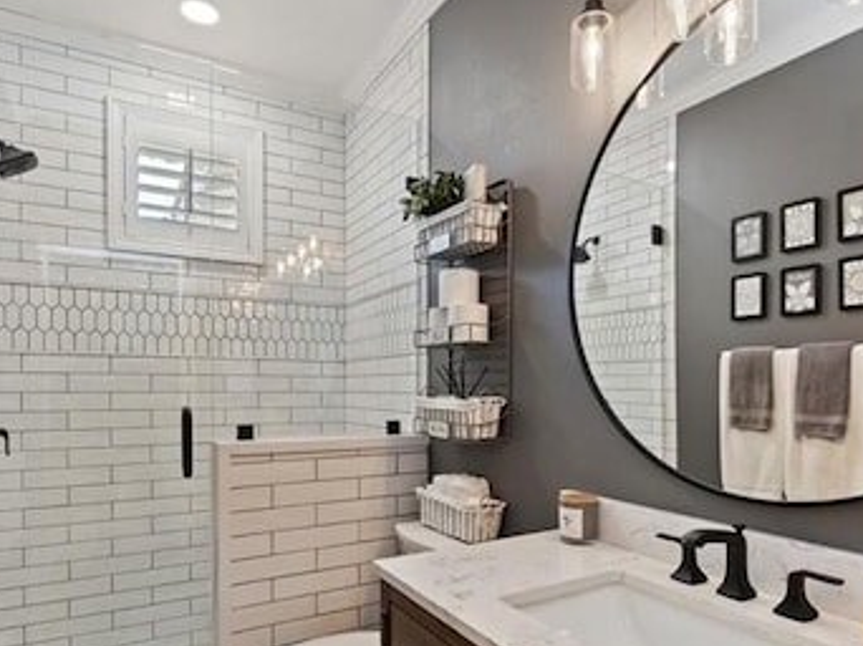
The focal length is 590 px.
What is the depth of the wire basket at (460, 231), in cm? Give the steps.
Opposite edges: (416, 232), (502, 229)
Real span ≈ 27.9 cm
Span in pixels = √((502 - 416)² + (232 - 229)²) = 86 px
Distance from the camera = focal length × real span / span in pixels = 590 × 27.9 / 86 = 191.4 cm
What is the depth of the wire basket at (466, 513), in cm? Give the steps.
Opposite edges: (419, 510), (502, 524)
Real span ≈ 27.5 cm
Span in pixels = √((502 - 419)² + (524 - 510)²) = 84 px
Distance from the camera = focal length × real span / span in pixels = 590 × 27.5 / 84 = 193.2 cm
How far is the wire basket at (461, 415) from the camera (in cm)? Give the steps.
Opposite edges: (415, 418), (502, 418)
Real span ≈ 28.4 cm
Span in pixels = 502 - 415 = 87 px
Distance from the camera = focal length × real span / span in pixels = 590 × 28.4 / 87 = 192.6 cm
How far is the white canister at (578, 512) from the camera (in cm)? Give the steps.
Opposite edges: (578, 489), (578, 543)
Real span ≈ 14.1 cm
Span in pixels = 543 - 489 = 54 px
Distance from the camera = focal length × real span / span in pixels = 590 × 14.1 / 54 = 154.1 cm
